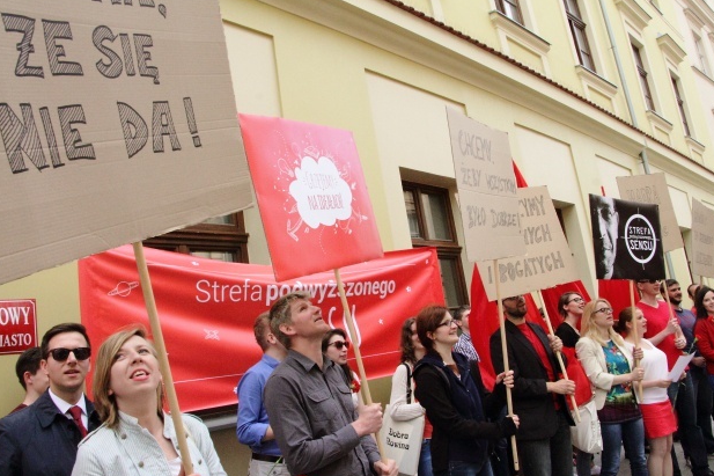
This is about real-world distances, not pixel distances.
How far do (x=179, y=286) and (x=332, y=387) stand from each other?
4.28 ft

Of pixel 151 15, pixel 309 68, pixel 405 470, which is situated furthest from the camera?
pixel 309 68

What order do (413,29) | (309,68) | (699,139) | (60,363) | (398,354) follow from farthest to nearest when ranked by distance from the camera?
(699,139) → (413,29) → (309,68) → (398,354) → (60,363)

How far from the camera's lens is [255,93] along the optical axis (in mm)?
5427

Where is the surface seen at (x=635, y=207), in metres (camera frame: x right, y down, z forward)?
(2.32, -0.25, 5.75)

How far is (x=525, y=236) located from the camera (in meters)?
5.17

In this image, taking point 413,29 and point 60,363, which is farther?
point 413,29

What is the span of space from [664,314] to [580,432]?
218 centimetres

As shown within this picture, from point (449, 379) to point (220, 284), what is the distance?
1.45 meters

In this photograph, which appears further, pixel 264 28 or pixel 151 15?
pixel 264 28

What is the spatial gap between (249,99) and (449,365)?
269 centimetres

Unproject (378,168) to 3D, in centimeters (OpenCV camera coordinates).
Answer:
(20, -63, 629)

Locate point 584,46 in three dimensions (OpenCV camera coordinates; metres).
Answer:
(4.03, -3.38, 12.23)

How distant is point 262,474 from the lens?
3503 millimetres

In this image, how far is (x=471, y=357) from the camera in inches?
218

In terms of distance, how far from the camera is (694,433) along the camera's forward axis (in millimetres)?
5967

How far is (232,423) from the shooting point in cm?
416

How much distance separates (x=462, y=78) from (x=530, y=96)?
162 cm

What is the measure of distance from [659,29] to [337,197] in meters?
15.1

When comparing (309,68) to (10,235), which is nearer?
(10,235)

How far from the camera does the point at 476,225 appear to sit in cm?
421

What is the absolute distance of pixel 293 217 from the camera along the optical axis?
3344 mm

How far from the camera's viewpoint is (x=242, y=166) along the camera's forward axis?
2230 mm
